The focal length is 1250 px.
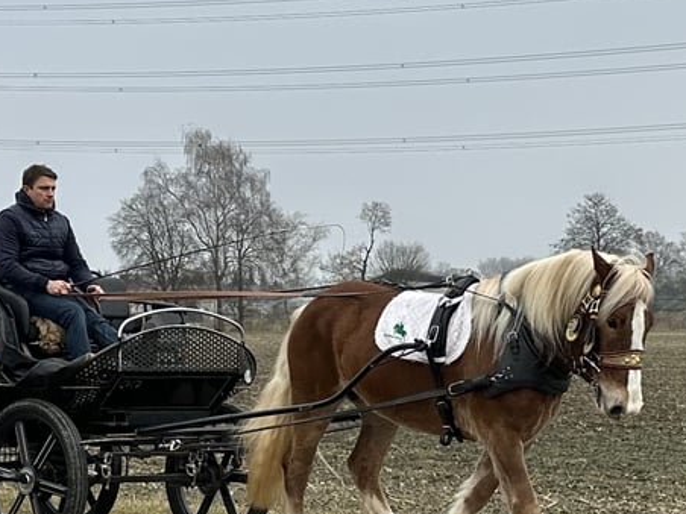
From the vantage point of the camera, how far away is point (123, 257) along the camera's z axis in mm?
62165

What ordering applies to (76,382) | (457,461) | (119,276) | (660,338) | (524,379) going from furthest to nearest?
(660,338), (457,461), (119,276), (76,382), (524,379)

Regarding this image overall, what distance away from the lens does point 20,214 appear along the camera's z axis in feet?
27.1

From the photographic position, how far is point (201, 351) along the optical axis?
8289mm

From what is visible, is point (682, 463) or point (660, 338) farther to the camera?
point (660, 338)

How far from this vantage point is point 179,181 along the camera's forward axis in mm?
54803

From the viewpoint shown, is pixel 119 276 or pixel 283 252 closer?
pixel 119 276

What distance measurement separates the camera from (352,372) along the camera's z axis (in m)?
7.75

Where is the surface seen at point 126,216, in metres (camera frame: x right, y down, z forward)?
(-10.38, -1.96, 59.88)

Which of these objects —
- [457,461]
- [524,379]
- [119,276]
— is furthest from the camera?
[457,461]

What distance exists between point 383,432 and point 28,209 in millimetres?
2797

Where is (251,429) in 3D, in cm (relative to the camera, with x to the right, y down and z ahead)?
(-59, 111, 800)

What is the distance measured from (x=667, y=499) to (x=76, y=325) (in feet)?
21.7

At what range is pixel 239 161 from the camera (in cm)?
5212

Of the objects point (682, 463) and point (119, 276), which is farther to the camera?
point (682, 463)

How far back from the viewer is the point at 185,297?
8.19 metres

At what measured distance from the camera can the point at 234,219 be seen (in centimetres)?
4722

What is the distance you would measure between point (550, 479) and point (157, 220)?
134 feet

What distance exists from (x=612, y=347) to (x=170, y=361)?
3.02 m

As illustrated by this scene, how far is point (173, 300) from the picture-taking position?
29.0ft

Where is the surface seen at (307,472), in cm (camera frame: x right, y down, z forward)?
(-23, 137, 795)

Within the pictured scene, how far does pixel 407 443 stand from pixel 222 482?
30.1 feet

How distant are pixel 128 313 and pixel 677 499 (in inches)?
237
